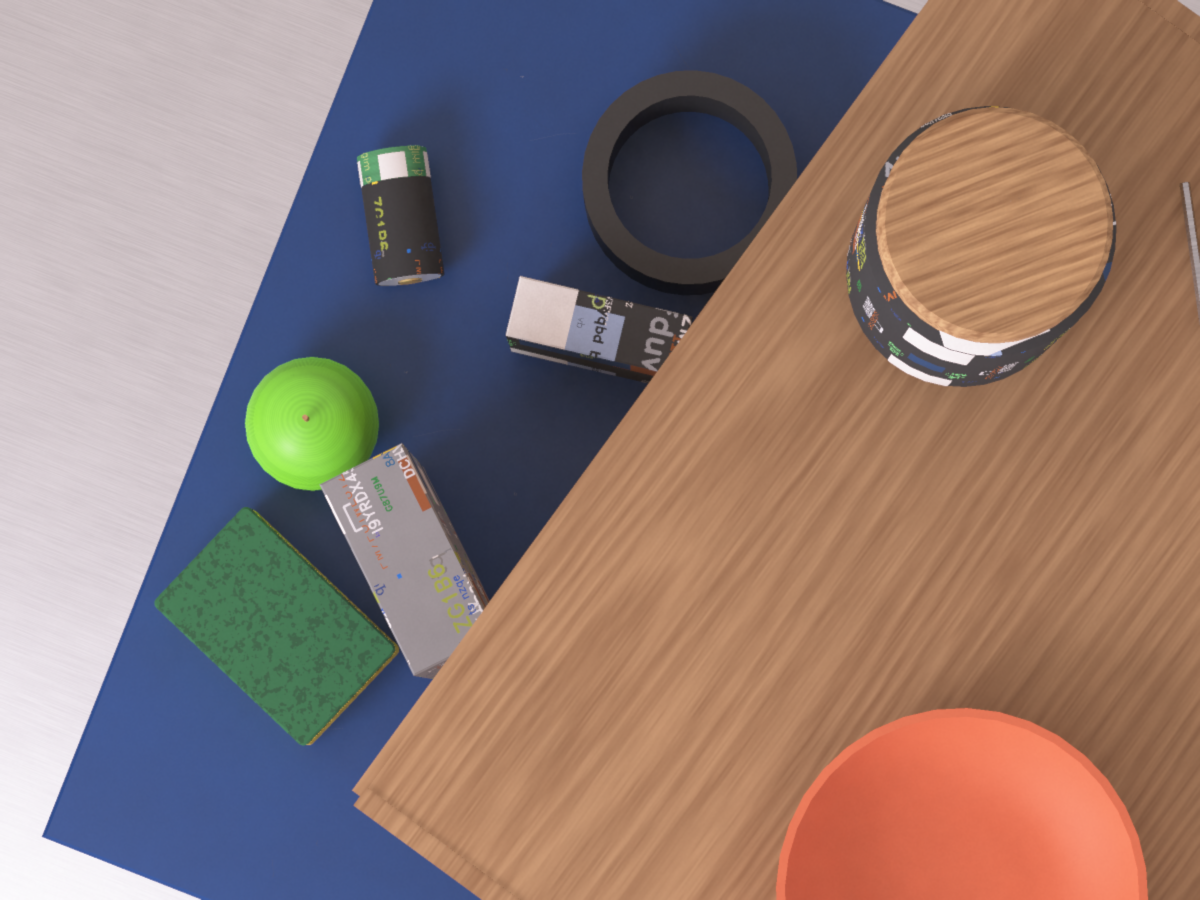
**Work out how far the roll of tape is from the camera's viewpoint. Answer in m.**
1.79 m.

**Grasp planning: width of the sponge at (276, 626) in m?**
0.06 m.

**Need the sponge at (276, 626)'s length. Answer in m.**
0.10 m.

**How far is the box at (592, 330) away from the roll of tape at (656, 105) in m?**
0.12 m.

